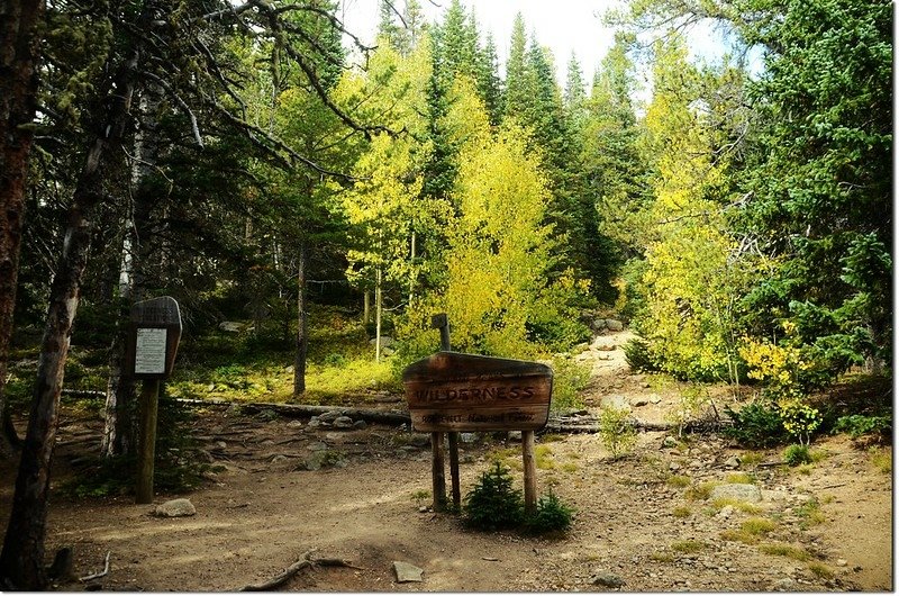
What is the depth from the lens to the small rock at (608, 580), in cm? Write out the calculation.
Edges: (592, 579), (625, 583)
Real size across the line of sight: about 30.2 cm
Size in the image = sqrt((625 - 592)^2 + (583 - 579)^2) = 33 px
Focal length: about 550 px
Distance from the camera = focal length * real size / size in the image = 550 * 30.2 / 33 = 503.3 cm
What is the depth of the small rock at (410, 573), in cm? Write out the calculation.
Edges: (393, 572), (423, 572)
Real size across the line of sight: about 27.7 cm
Size in the image = 423 - 393 = 30 px
Distance from the camera = focal length * real size / size in the image = 550 * 27.7 / 30 = 507.8 cm
